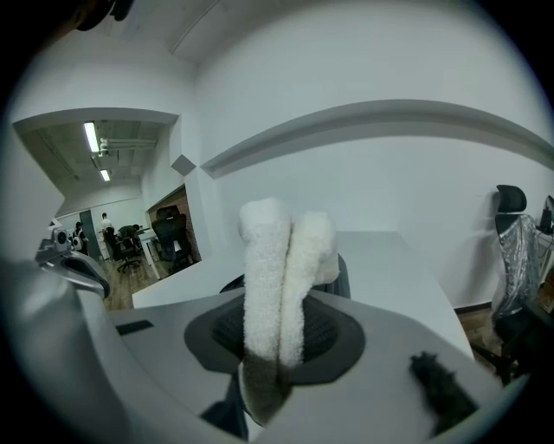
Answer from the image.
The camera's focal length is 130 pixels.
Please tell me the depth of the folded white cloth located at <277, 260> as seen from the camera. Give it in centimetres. Depth: 7.6 centimetres.
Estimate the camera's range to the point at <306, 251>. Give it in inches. Approximately 3.3 inches.
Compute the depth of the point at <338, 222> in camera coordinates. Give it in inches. The depth is 33.1 inches.
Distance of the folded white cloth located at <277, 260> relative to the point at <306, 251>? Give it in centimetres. Estimated: 2.1 centimetres.
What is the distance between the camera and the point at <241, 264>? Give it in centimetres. I'd estimate 56.8 centimetres.
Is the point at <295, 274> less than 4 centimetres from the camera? No
